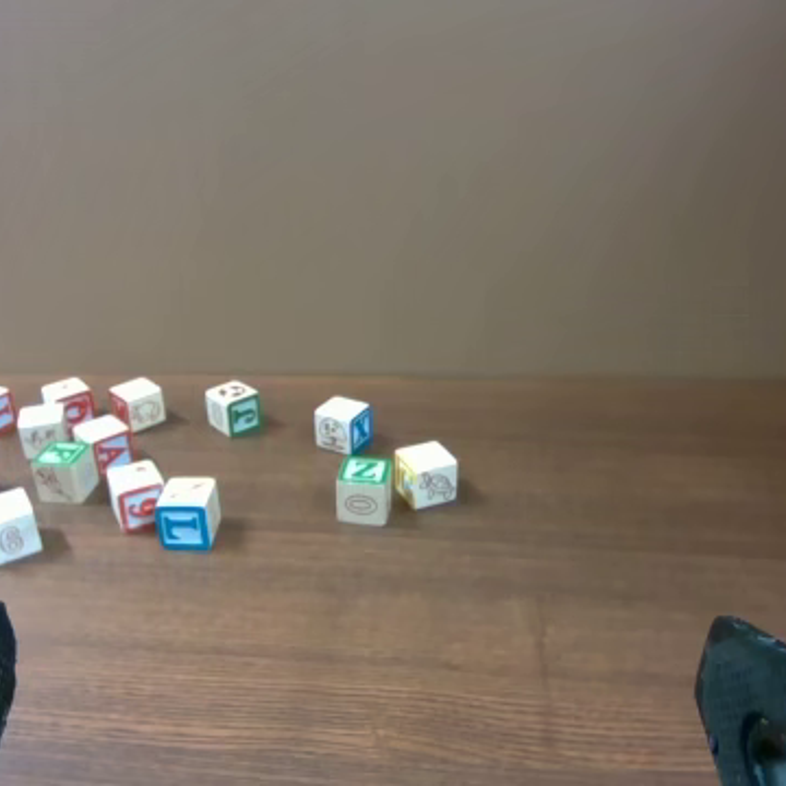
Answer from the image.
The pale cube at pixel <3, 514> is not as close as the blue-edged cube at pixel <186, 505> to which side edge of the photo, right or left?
Right

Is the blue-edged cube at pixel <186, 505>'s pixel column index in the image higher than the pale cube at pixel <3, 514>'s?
Yes

